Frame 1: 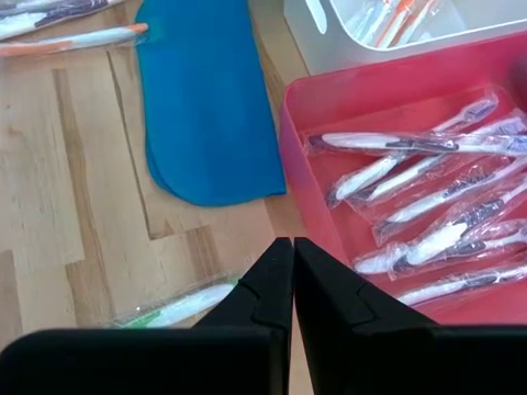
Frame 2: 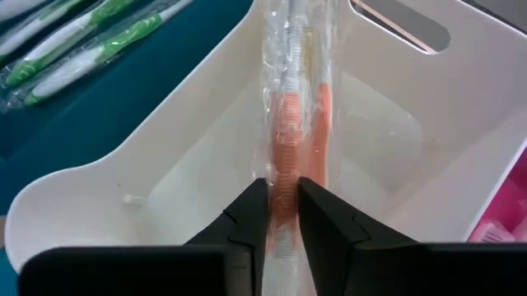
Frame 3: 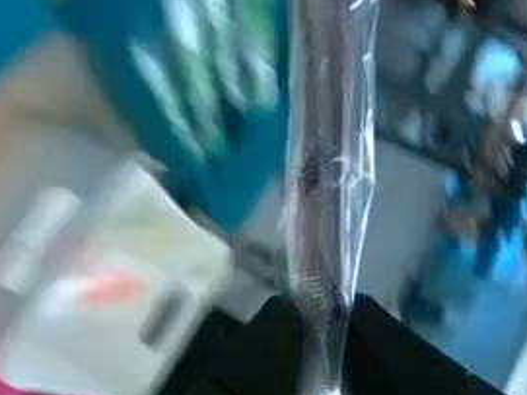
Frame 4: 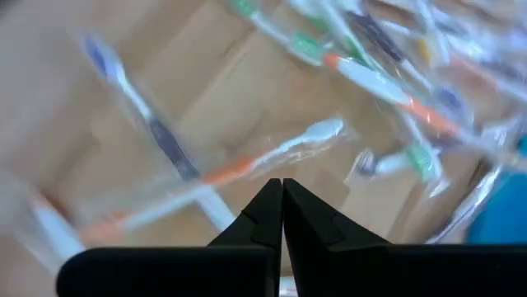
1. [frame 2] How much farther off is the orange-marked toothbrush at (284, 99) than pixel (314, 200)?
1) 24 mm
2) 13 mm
1)
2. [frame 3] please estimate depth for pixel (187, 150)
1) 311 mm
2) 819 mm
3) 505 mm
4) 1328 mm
3)
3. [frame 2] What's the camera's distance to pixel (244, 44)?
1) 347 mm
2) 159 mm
2)
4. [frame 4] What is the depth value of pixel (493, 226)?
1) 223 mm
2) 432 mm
1)
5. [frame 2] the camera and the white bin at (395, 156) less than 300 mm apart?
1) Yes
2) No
1)
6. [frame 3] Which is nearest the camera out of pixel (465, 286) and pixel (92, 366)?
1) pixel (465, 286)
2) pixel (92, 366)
2)
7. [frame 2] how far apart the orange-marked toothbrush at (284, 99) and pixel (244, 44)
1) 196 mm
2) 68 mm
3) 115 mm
2)
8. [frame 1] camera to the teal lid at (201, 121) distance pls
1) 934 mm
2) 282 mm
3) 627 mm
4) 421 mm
2)
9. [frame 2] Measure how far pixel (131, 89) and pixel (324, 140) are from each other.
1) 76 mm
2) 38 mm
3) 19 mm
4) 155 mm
4)
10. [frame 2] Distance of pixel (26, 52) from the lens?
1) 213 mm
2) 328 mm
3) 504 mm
1)
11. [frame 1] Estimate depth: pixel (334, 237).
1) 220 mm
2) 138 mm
1)
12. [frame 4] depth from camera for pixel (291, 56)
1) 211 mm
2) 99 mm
1)
